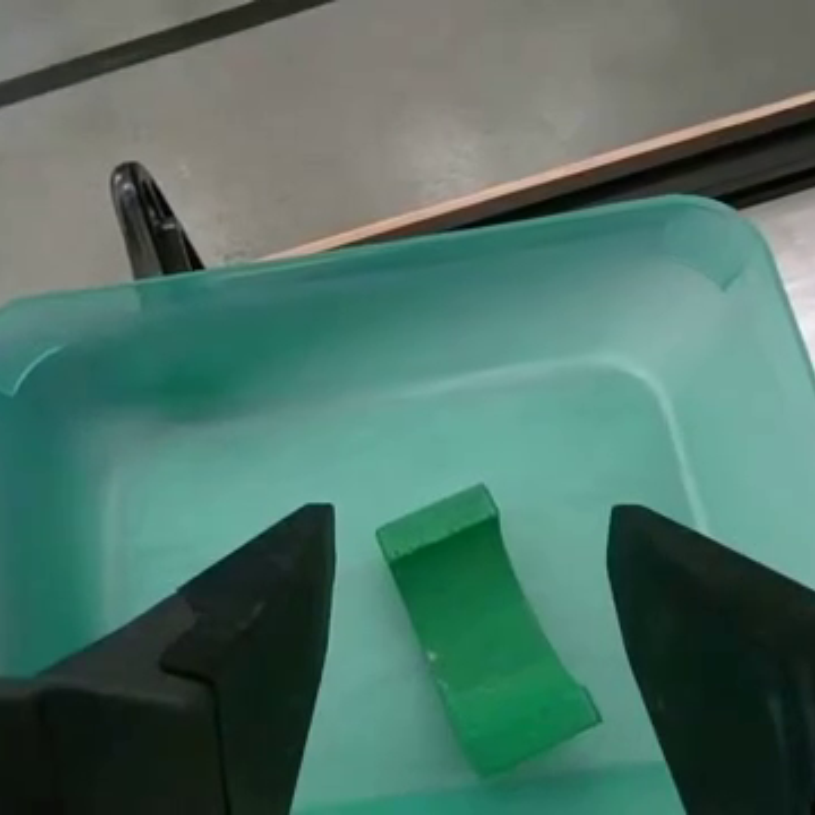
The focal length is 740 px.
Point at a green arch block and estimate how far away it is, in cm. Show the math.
Pixel: (478, 635)
Edges: (419, 510), (540, 753)
Span in the image = √((540 - 419)² + (753 - 510)²) = 271 px
Actual span ≈ 6.2 cm
Depth = focal length · actual span / span in the image = 740 · 6.2 / 271 = 16.9 cm
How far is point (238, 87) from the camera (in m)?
1.439
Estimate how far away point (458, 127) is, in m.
1.339
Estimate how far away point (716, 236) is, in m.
0.169
